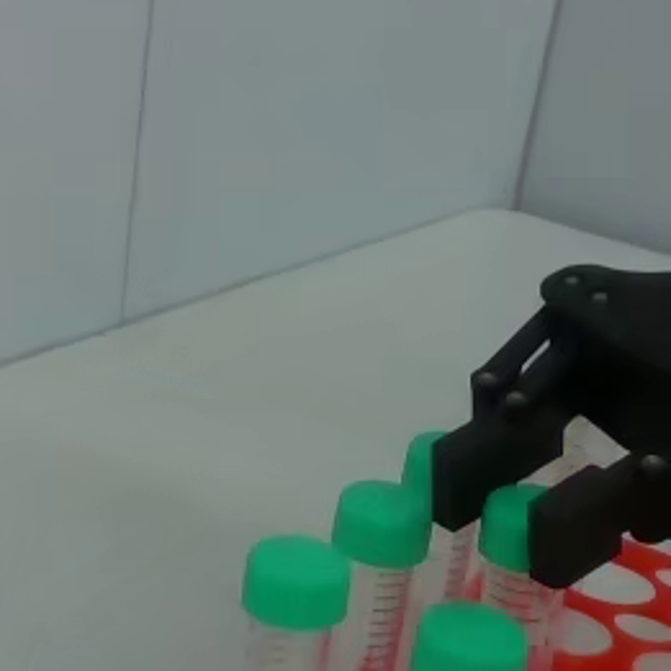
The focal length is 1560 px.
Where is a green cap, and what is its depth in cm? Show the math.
Location: (296, 590)
Edges: (245, 583), (348, 583)
Size in pixels = 348 − 245 = 103 px
True size ≈ 2.0 cm
Depth = focal length × true size / size in pixels = 1560 × 2.0 / 103 = 30.3 cm
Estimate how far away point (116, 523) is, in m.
0.564
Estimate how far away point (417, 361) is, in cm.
74.4
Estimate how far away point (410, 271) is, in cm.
86.7
